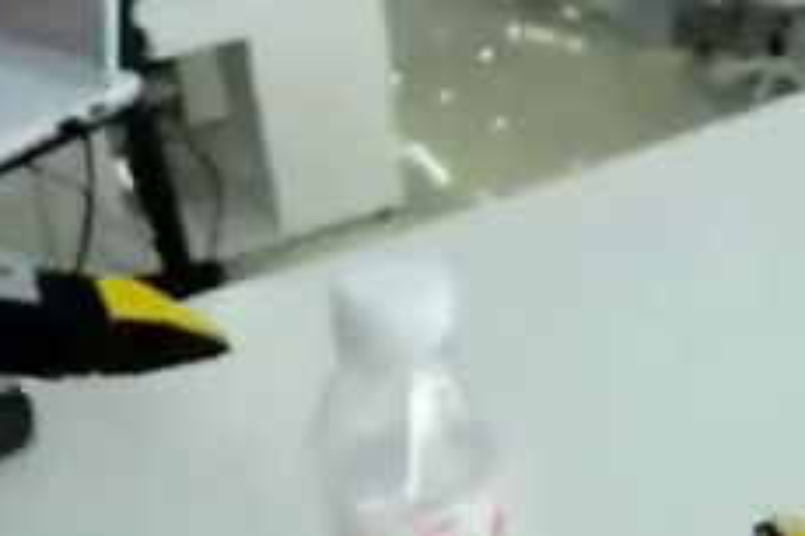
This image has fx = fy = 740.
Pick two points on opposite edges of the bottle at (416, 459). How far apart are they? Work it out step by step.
Actual size ~ 5.1 cm
Edge pixels: (324, 476), (493, 445)
Size in the image = sqrt((493 - 324)**2 + (476 - 445)**2) = 172 px
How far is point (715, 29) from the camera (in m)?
2.65
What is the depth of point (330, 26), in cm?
186.2
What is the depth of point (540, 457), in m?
0.34
